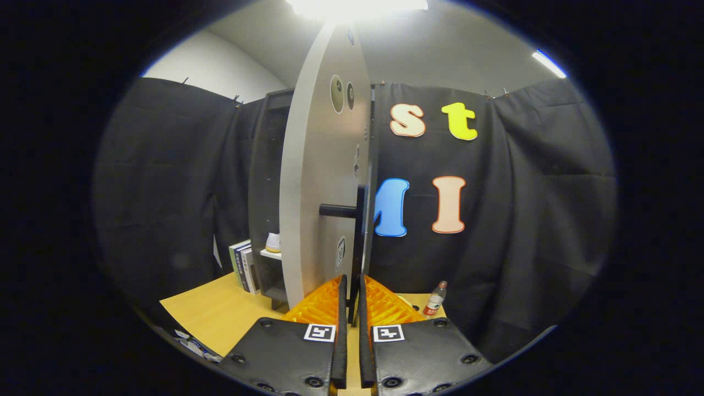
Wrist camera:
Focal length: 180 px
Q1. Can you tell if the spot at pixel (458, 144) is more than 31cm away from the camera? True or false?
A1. True.

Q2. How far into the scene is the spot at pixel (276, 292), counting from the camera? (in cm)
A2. 54.1cm.

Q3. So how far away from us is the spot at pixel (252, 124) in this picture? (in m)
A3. 0.882m.

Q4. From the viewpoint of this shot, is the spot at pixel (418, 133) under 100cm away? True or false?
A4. True.

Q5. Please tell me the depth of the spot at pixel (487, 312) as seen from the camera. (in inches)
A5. 23.1in.

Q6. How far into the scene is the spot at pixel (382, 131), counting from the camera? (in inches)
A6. 28.1in.

